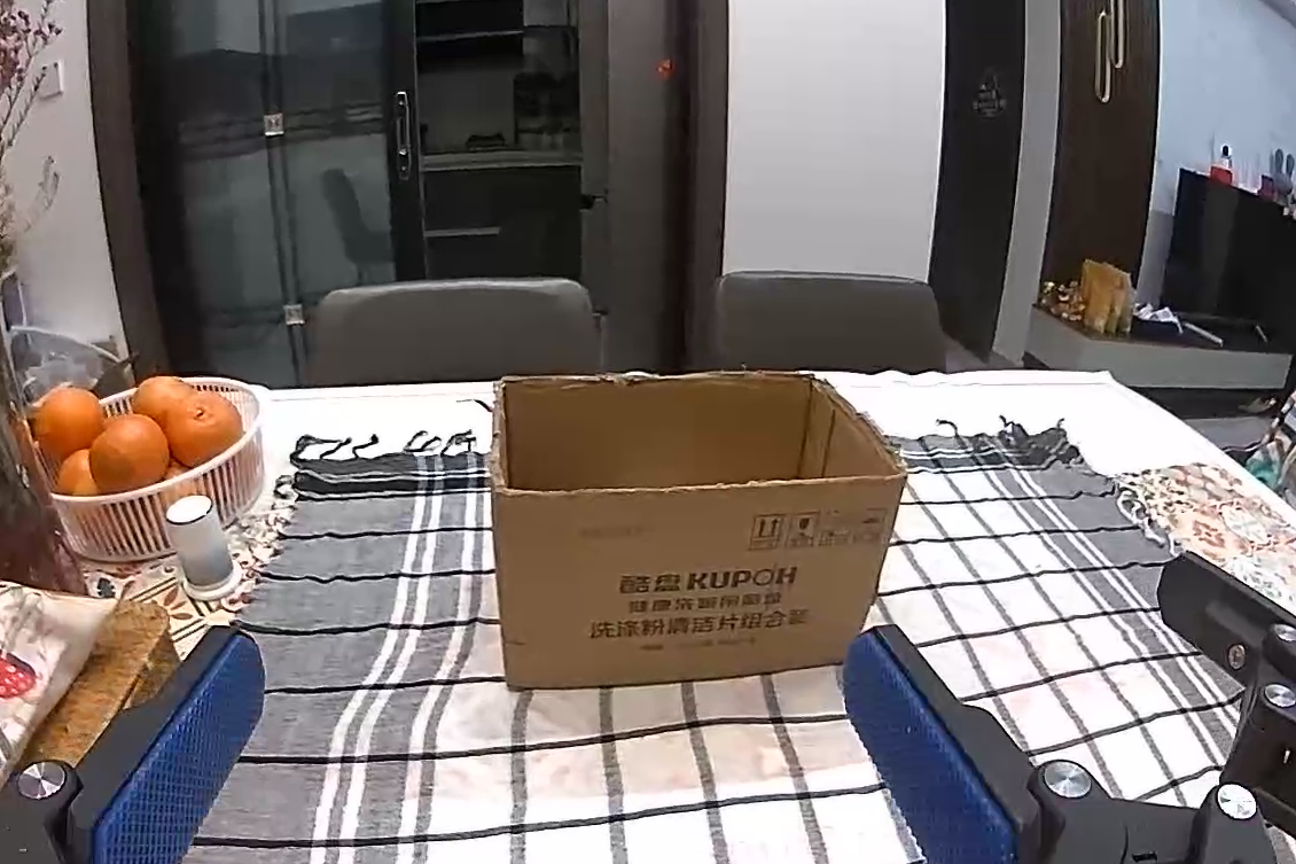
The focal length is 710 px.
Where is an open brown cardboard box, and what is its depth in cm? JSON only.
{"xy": [694, 536], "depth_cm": 36.7}
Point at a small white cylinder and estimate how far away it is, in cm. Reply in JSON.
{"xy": [201, 547], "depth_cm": 48.4}
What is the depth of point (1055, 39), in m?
2.02
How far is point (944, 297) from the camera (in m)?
3.29
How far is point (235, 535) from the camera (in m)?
0.58
